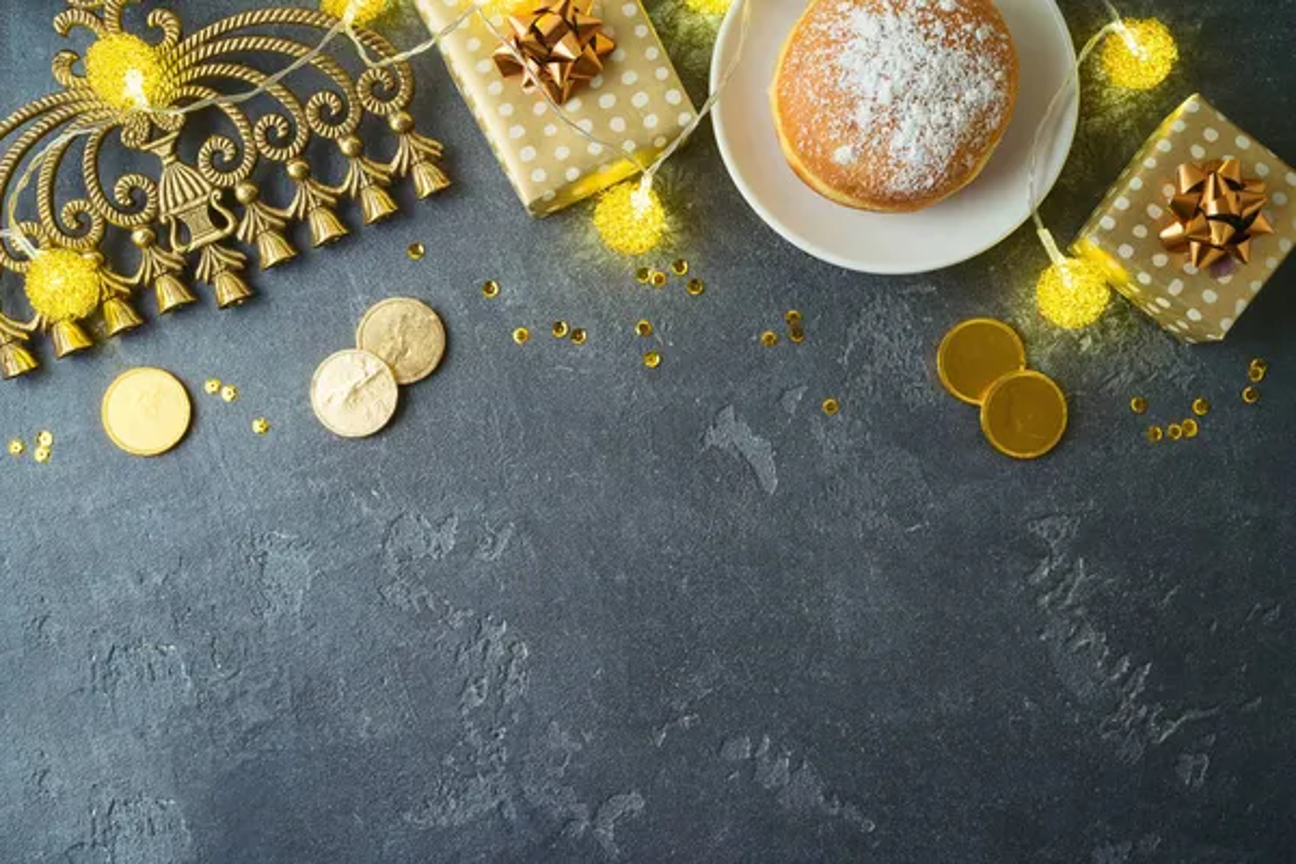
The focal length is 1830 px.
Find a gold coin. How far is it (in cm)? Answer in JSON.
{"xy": [145, 411], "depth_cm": 70.3}
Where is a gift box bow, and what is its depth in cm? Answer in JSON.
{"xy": [1215, 212], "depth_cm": 65.7}
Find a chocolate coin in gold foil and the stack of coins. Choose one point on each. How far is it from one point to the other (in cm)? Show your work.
Chocolate coin in gold foil: at (405, 338), depth ≈ 69.9 cm
Stack of coins: at (376, 368), depth ≈ 69.8 cm
Gap in the image plane ≈ 1.6 cm
Depth gap = 69.9 − 69.8 = 0.1 cm
Straight-line distance = √(gap in the image plane² + depth gap²) = √(1.6² + 0.1²) = 1.6 cm
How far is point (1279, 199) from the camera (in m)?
0.674
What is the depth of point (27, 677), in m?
0.710
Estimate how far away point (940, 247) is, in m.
0.674
